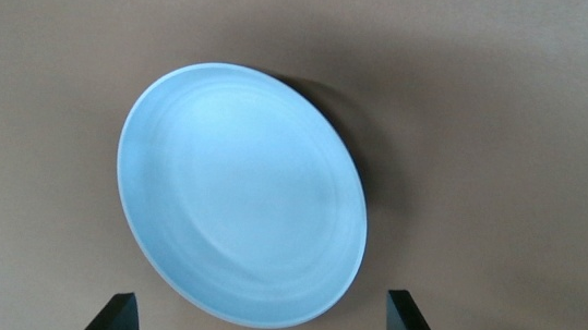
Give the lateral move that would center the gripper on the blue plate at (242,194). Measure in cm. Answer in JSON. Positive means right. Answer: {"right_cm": -2.4}
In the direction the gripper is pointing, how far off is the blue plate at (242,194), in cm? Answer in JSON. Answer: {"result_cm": 16.1}
